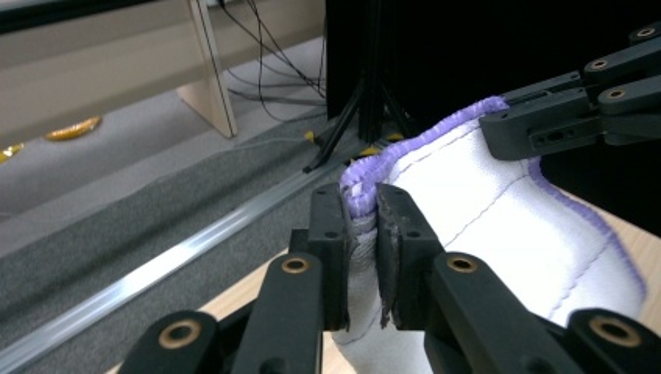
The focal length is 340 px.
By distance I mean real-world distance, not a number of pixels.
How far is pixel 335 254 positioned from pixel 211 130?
173.0 cm

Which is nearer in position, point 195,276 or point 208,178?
point 195,276

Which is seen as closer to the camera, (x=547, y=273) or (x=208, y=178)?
(x=547, y=273)

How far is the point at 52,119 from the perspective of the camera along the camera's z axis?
113.1cm

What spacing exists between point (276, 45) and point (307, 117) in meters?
0.372

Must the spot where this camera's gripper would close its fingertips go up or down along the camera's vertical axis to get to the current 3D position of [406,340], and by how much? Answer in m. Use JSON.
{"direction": "down", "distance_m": 0.035}

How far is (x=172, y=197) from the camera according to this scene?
134.5 centimetres

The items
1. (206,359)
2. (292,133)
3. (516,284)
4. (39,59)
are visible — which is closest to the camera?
(206,359)

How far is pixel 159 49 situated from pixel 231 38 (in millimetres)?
286

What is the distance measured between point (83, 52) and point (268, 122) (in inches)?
31.39

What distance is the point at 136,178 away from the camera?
142.8 centimetres

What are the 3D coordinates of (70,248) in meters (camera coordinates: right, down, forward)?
(-0.905, 0.213, 1.169)

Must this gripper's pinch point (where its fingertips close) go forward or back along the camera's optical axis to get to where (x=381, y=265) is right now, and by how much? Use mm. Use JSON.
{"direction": "back", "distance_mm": 22}

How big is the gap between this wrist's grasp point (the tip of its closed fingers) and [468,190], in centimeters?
5.2

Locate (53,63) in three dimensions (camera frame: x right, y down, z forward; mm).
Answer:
(-868, -390, 1052)

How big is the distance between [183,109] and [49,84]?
75.7 cm

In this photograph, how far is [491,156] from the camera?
0.150 metres

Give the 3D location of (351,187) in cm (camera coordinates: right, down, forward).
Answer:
(0.7, 0.0, 10.8)

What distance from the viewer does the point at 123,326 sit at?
38.39 inches

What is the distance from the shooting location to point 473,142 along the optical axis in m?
0.149

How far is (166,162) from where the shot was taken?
1498 millimetres

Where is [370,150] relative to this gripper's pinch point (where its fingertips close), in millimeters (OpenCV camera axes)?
(168, -173, 1402)

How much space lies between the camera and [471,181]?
139 mm

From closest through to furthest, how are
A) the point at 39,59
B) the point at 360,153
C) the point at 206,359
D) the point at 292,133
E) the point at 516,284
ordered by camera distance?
1. the point at 206,359
2. the point at 516,284
3. the point at 39,59
4. the point at 360,153
5. the point at 292,133

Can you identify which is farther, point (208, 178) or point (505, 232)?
point (208, 178)

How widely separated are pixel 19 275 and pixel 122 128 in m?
0.839

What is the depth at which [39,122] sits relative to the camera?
111.2 cm
